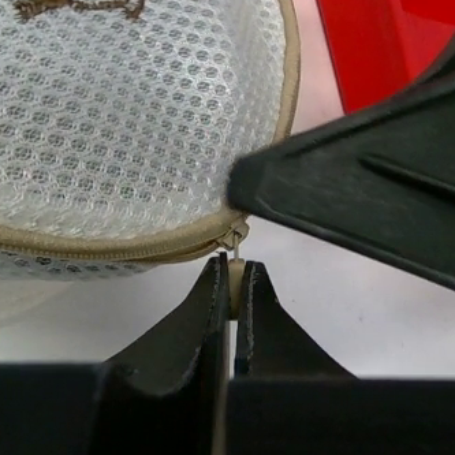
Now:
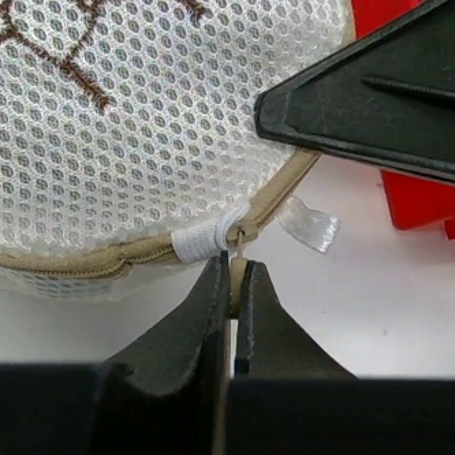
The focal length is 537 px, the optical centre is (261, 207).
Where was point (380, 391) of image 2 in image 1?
on the gripper
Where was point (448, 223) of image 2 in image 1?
hidden
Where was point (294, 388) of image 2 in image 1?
on the gripper
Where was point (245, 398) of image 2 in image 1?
on the gripper
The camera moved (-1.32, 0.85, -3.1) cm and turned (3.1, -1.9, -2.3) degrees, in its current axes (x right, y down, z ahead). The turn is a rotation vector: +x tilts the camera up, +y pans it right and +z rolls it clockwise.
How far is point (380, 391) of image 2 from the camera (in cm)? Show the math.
Match in image 1: it moves with the camera, so can't triangulate
Depth by eye ≈ 3.3 cm
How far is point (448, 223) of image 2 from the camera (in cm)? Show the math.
Match in image 1: hidden, so can't triangulate
Depth by eye ≈ 46.3 cm
